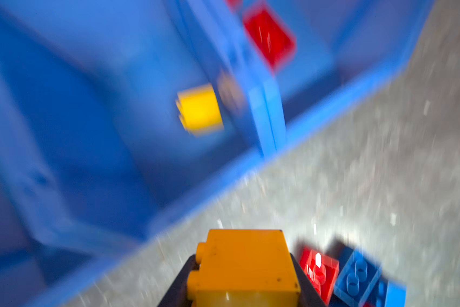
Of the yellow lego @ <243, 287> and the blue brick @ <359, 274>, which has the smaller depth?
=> yellow lego
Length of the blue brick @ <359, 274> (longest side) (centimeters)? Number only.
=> 4.9
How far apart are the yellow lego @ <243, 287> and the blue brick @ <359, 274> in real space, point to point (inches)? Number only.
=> 7.5
